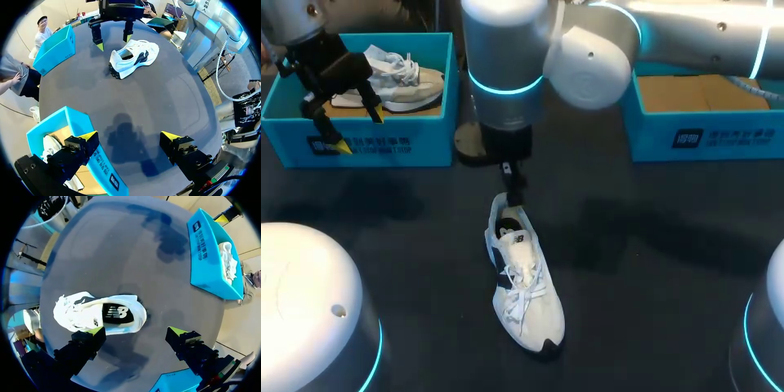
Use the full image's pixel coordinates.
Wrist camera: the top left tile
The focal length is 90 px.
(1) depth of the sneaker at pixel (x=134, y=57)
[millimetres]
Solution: ~299 mm.
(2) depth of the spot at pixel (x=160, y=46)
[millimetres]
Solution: ~460 mm.
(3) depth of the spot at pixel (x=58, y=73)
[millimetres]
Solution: ~365 mm.
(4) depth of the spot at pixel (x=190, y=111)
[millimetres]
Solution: ~333 mm.
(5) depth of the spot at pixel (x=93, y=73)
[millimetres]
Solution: ~369 mm.
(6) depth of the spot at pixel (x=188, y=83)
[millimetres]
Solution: ~381 mm.
